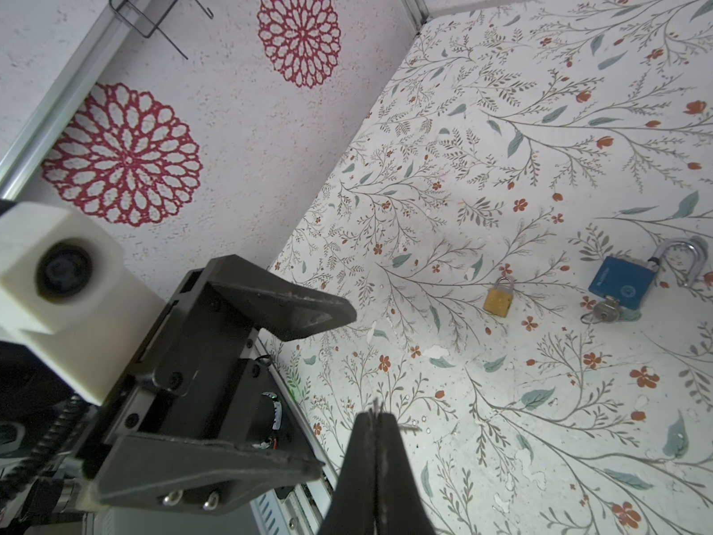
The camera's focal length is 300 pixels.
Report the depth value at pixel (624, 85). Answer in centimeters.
I'd estimate 32.1cm.
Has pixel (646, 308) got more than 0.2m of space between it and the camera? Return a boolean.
true
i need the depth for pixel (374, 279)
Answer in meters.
Its depth is about 0.452m.
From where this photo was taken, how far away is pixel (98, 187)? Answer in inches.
Somewhere near 19.9in.
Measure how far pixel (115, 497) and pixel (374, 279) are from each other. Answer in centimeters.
I'd say 36.1cm.
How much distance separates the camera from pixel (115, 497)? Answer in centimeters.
Somewhere near 11.4cm.
